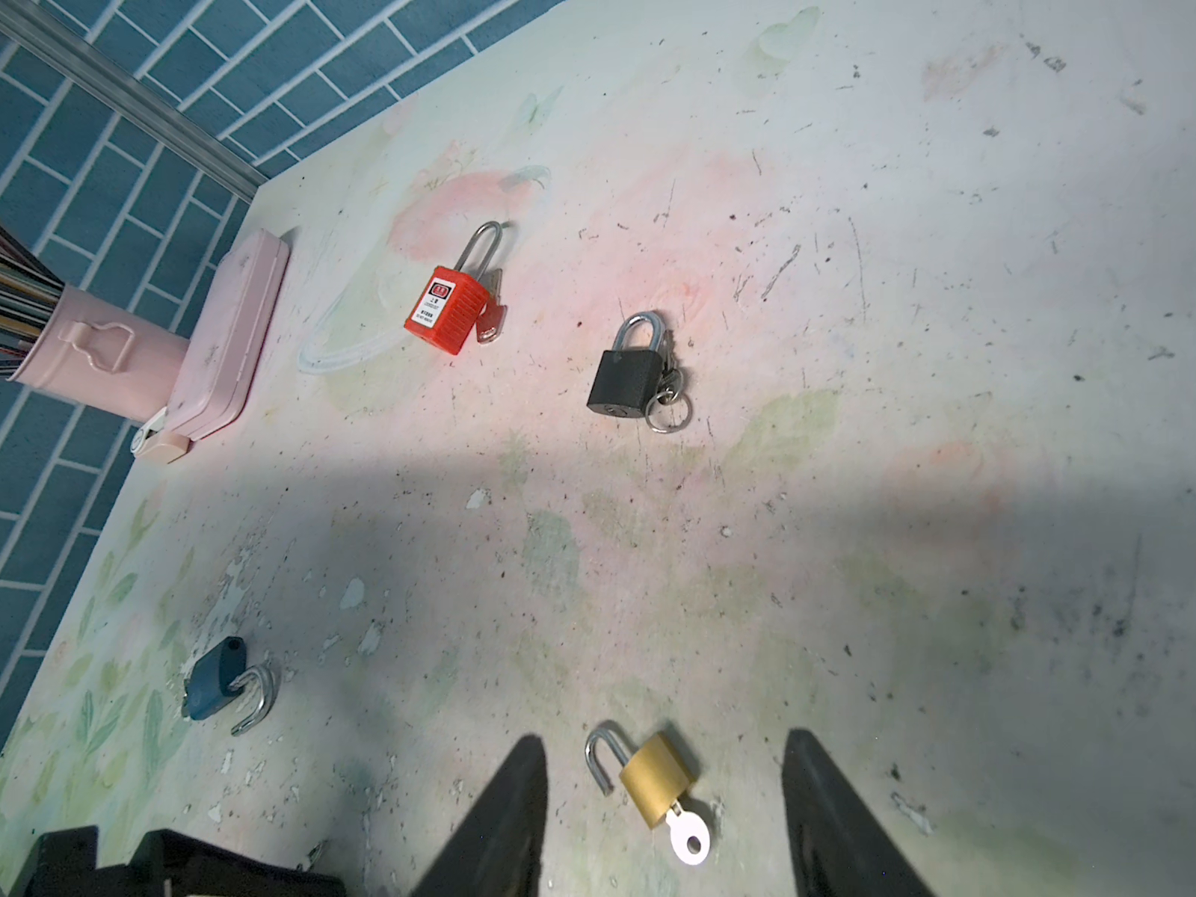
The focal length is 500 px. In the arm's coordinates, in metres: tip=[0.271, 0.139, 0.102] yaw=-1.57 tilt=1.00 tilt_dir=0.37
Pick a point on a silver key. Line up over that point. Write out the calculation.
Silver key: at (687, 839)
Where the gripper would land: (784, 742)
Error right in the image ~ -0.036 m
Error up in the image ~ -0.027 m
Image right, in the arm's axes = (cos(yaw), sin(yaw)) = (cos(-1.57), sin(-1.57)) = (0.001, -1.000)
Image up, in the arm's axes = (-sin(yaw), cos(yaw)) = (1.000, 0.001)
Move = error right * image right + error up * image up = -0.036 * (0.001, -1.000) + (-0.027) * (1.000, 0.001) = (-0.027, 0.036) m
New position = tip + move = (0.271, 0.139) + (-0.027, 0.036) = (0.244, 0.175) m
Length of the move = sqrt((-0.027)**2 + 0.036**2) = 0.045 m
Lined up already (within 0.02 m)? 0.045 >= 0.02, so no
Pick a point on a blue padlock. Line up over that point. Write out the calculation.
Blue padlock: at (220, 682)
Where the gripper would land: (784, 742)
Error right in the image ~ -0.347 m
Error up in the image ~ 0.029 m
Image right, in the arm's axes = (cos(yaw), sin(yaw)) = (cos(-1.57), sin(-1.57)) = (0.001, -1.000)
Image up, in the arm's axes = (-sin(yaw), cos(yaw)) = (1.000, 0.001)
Move = error right * image right + error up * image up = -0.347 * (0.001, -1.000) + 0.029 * (1.000, 0.001) = (0.029, 0.347) m
New position = tip + move = (0.271, 0.139) + (0.029, 0.347) = (0.300, 0.486) m
Length of the move = sqrt(0.029**2 + 0.347**2) = 0.348 m
Lined up already (within 0.02 m)? 0.348 >= 0.02, so no
